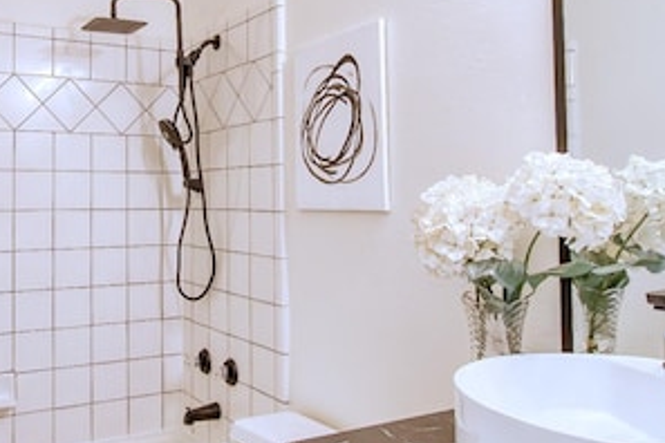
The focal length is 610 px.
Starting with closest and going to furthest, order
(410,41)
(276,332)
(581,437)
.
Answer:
1. (581,437)
2. (410,41)
3. (276,332)

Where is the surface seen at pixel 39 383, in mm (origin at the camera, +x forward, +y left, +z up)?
(2104, 1092, -610)

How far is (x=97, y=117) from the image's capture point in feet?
7.30

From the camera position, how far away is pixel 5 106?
200 cm

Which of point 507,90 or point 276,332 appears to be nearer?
point 507,90

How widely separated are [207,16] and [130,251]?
98cm

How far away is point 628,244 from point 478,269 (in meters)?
0.21

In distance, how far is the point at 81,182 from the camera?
2194 millimetres

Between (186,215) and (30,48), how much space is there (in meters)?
0.88

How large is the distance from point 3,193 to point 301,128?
111 centimetres

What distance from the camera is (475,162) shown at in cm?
141

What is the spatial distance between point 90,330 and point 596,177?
184cm

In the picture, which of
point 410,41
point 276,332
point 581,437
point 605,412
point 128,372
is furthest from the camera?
point 128,372

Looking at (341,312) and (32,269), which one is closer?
(341,312)

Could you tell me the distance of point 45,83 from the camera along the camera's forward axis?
2091mm

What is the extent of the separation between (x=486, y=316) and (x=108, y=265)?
62.1 inches

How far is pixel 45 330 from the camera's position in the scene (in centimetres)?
211

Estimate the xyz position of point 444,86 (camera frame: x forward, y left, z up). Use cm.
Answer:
(147, -23, 31)

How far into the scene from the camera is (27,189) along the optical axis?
206 cm

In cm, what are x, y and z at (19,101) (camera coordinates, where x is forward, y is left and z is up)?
(203, 116, 44)

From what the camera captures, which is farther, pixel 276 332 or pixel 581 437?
pixel 276 332

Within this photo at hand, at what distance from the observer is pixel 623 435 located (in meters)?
0.99

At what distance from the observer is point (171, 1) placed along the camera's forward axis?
7.84 ft
